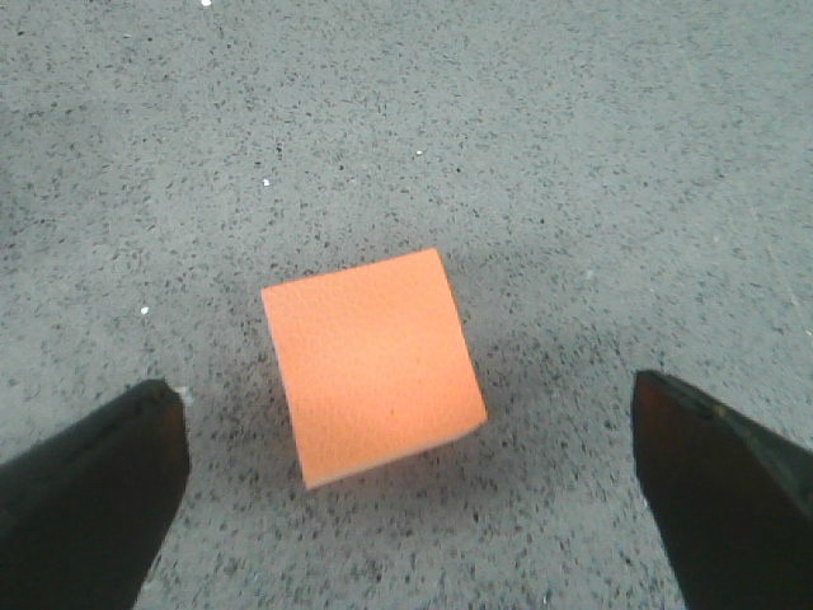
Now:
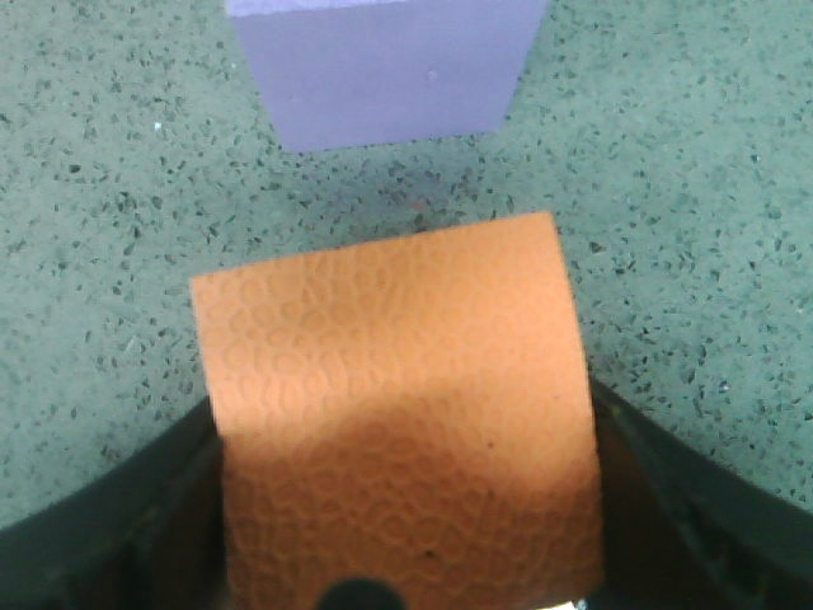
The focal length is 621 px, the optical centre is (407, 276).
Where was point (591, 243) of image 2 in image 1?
[9, 378]
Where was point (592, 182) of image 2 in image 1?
[19, 333]
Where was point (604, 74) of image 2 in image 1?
[42, 253]
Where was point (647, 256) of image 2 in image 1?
[50, 384]
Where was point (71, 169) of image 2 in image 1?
out of view
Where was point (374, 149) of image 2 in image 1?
out of view
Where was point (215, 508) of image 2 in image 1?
on the gripper
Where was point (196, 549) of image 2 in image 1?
on the gripper
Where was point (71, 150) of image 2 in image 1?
out of view
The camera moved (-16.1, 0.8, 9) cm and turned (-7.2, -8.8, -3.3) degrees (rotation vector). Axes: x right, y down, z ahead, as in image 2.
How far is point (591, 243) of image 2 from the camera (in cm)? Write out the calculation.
Same point in image 1: (9, 378)
Lens distortion: small
Without the rotation = (9, 378) rotated by (7.2, 8.8, 3.3) degrees = (133, 276)
Shift in x = 133 - 591 = -458 px
Pixels from centre = 133 - 407 = -274 px
Depth = (focal length * move right - pixels from centre * move ahead) / shift = (621 * (-16.1) - (-274) * 9) / (-458) = (-9998.1 - (-2466)) / (-458) = -7532.1 / (-458) = 16.4 cm
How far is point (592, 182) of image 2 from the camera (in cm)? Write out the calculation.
Same point in image 1: (19, 333)
Lens distortion: small
Without the rotation = (19, 333) rotated by (7.2, 8.8, 3.3) degrees = (141, 235)
Shift in x = 141 - 592 = -451 px
Pixels from centre = 141 - 407 = -266 px
Depth = (focal length * move right - pixels from centre * move ahead) / shift = (621 * (-16.1) - (-266) * 9) / (-451) = (-9998.1 - (-2394)) / (-451) = -7604.1 / (-451) = 16.9 cm
